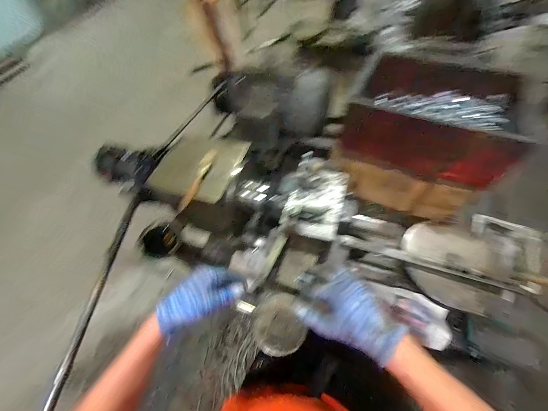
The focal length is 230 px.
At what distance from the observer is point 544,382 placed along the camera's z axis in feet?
4.346

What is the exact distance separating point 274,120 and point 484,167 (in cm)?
52.5

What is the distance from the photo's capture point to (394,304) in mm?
543

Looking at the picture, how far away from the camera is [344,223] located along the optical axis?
1.912ft

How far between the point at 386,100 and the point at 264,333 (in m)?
0.682

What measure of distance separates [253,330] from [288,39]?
4.442 ft

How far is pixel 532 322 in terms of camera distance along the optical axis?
1.263 meters

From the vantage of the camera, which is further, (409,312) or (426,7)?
(426,7)

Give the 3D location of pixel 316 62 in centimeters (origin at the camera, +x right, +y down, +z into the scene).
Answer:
(23.1, -78.0, 125.5)

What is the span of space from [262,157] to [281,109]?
0.158m

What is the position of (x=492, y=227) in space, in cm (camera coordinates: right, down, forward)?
(59.3, 6.0, 62.8)

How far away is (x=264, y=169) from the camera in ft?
2.540

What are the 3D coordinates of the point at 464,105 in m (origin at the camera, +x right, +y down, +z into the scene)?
(0.458, -0.241, 0.556)

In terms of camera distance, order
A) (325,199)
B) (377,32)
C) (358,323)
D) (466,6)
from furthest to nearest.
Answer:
(377,32)
(466,6)
(325,199)
(358,323)

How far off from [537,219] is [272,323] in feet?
6.452

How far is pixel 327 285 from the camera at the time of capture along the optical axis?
1.057 ft

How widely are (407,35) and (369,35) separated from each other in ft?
0.542

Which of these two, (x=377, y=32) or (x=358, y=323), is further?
(x=377, y=32)

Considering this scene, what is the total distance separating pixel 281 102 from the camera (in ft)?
2.277

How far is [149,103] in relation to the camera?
94.6 cm

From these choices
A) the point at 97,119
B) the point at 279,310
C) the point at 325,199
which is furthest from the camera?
the point at 97,119

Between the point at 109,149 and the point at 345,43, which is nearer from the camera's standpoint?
the point at 109,149

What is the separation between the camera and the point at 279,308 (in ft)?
1.448
